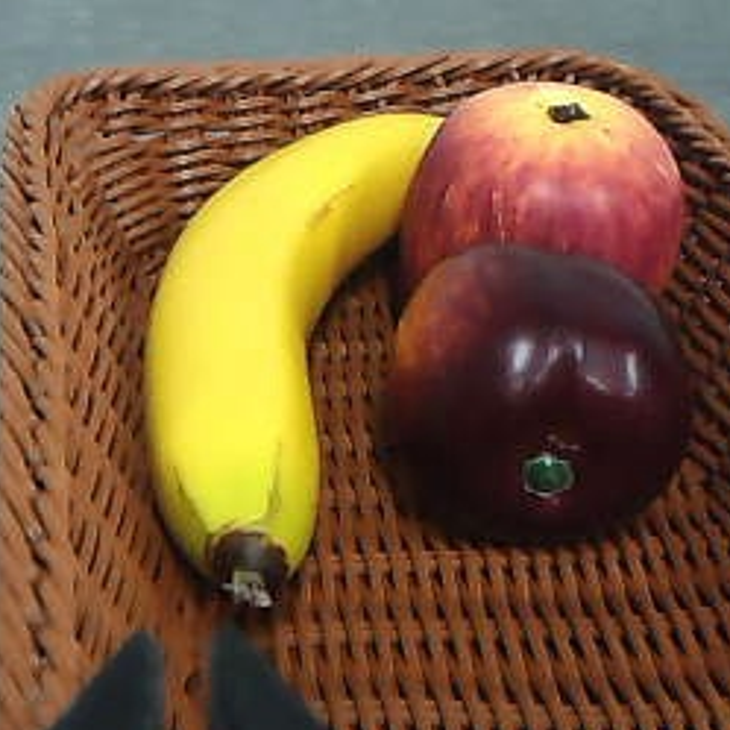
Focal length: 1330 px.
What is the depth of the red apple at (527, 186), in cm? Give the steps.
Physical size ≈ 6.6 cm
Opposite edges: (410, 188), (680, 185)
Apparent size = √((680 - 410)² + (188 - 185)²) = 270 px
Depth = focal length · physical size / apparent size = 1330 · 6.6 / 270 = 32.5 cm
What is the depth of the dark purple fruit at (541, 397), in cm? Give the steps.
Physical size ≈ 6.2 cm
Opposite edges: (392, 373), (686, 422)
Apparent size = √((686 - 392)² + (422 - 373)²) = 298 px
Depth = focal length · physical size / apparent size = 1330 · 6.2 / 298 = 27.7 cm
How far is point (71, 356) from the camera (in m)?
0.278
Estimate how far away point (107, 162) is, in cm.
38.5
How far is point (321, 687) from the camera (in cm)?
26.8
